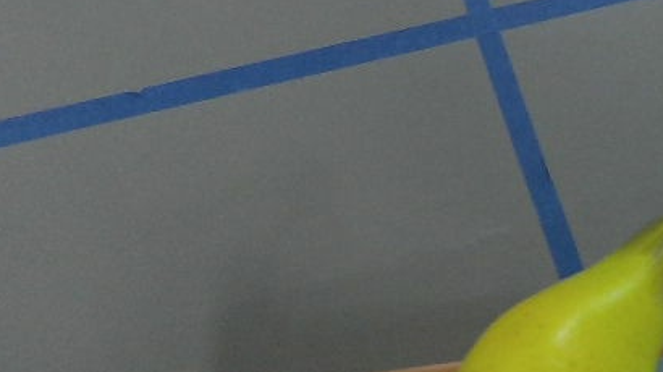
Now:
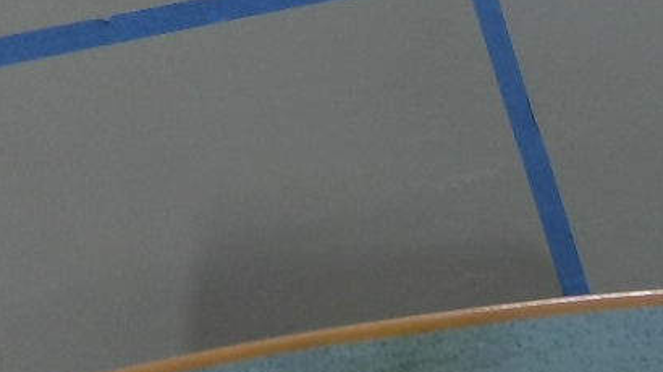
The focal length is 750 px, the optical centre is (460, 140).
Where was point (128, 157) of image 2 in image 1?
[155, 220]
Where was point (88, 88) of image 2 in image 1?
[120, 156]
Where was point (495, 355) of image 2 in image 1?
out of view
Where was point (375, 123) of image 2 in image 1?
[391, 182]
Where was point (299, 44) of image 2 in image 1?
[318, 109]
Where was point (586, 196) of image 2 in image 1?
[604, 250]
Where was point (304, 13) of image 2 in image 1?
[323, 80]
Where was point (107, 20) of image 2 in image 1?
[140, 92]
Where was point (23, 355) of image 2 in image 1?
out of view
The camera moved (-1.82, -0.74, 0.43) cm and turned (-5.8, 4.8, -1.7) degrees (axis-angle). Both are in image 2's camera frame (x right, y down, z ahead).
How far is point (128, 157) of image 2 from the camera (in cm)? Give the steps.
Match in image 1: (155, 220)
Lens distortion: small
Corrected for the turn = (155, 220) rotated by (5.8, -4.8, 1.7) degrees = (80, 135)
Parallax in x = 80 − 128 = -48 px
Pixels from centre = 80 − 460 = -380 px
Depth = (focal length × move right − pixels from centre × move ahead) / parallax = (750 × (-1.82) − (-380) × 0.43) / (-48) = (-1365 − (-163.4)) / (-48) = -1201.6 / (-48) = 25.0 cm
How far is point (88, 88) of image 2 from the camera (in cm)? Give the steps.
Match in image 1: (120, 156)
Lens distortion: small
Corrected for the turn = (120, 156) rotated by (5.8, -4.8, 1.7) degrees = (40, 67)
Parallax in x = 40 − 88 = -48 px
Pixels from centre = 40 − 460 = -420 px
Depth = (focal length × move right − pixels from centre × move ahead) / parallax = (750 × (-1.82) − (-420) × 0.43) / (-48) = (-1365 − (-180.6)) / (-48) = -1184.4 / (-48) = 24.7 cm
